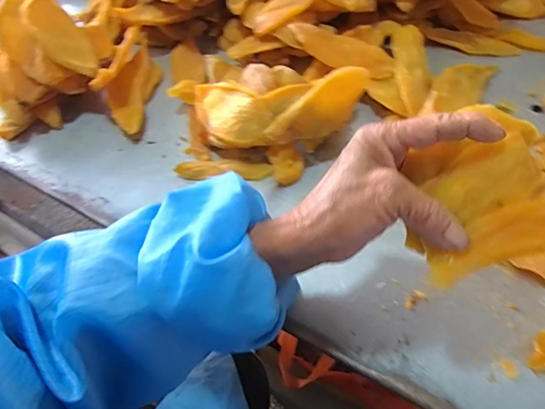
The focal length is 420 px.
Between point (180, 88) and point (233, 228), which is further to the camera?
point (180, 88)

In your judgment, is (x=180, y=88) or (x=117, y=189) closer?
(x=117, y=189)

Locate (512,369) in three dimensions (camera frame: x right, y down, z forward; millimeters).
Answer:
(175, 120, 298)

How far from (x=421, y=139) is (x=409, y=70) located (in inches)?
9.36

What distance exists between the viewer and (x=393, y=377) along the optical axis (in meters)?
0.302

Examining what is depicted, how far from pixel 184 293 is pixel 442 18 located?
21.80 inches

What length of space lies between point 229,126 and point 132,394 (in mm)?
249

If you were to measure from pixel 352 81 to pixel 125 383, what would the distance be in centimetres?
32.1

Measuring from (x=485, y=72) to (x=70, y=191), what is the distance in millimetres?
487

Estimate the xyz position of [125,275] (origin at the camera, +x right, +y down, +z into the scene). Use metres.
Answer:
(-0.088, 0.042, 0.259)

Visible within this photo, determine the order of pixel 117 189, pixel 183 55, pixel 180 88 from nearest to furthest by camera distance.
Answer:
pixel 117 189 < pixel 180 88 < pixel 183 55

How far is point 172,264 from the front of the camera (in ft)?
0.829

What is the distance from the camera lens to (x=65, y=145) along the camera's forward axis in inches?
18.78

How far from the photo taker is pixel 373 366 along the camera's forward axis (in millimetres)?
307

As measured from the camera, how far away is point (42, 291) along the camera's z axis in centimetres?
28.8

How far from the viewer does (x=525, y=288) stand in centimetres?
33.7

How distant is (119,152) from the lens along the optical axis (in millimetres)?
462

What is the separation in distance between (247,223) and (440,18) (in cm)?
49.8

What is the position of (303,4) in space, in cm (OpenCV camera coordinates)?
(3.7, -23.5, 49.6)

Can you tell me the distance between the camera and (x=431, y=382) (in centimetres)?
29.7

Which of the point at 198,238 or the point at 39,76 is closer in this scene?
the point at 198,238

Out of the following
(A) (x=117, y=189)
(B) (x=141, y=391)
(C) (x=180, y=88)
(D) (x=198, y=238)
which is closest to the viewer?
(D) (x=198, y=238)

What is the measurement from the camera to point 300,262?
27.2 centimetres
